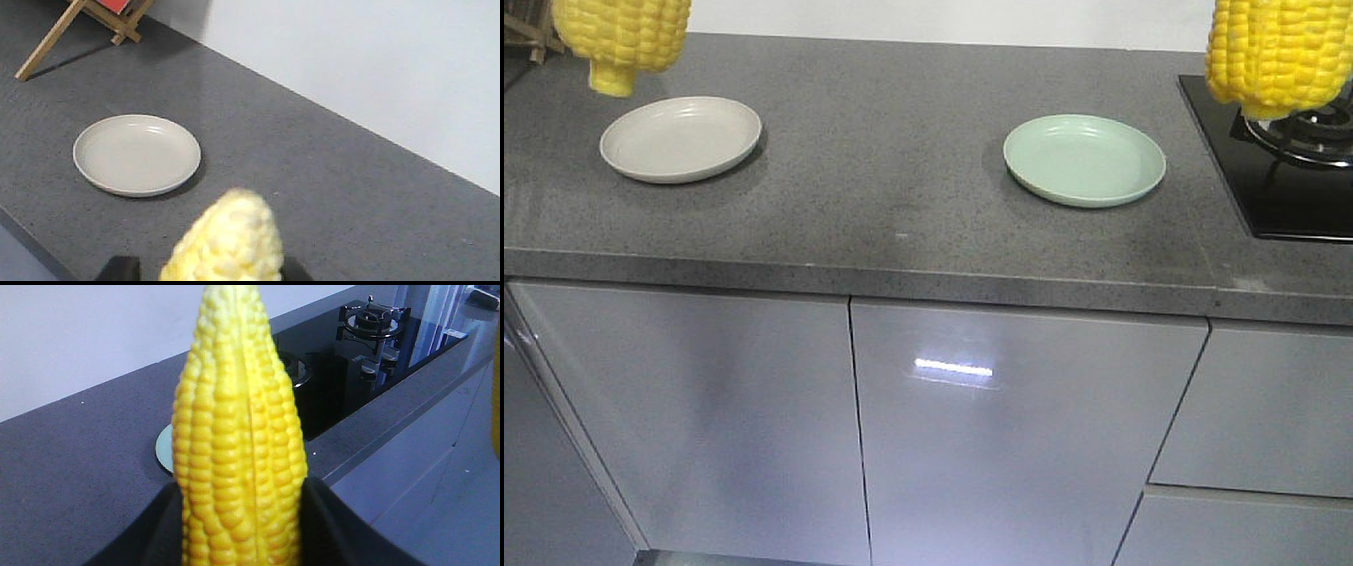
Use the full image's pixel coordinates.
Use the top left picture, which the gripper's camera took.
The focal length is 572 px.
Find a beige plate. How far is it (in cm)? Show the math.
Position in the image: (137, 155)
Edges: (72, 156), (201, 156)
Apparent size = 201 - 72 = 129 px
True size ≈ 19.1 cm
Depth = focal length · true size / apparent size = 572 · 19.1 / 129 = 84.7 cm
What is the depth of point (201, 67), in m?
1.11
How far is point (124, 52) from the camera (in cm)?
114.8
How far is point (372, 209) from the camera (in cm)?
82.1
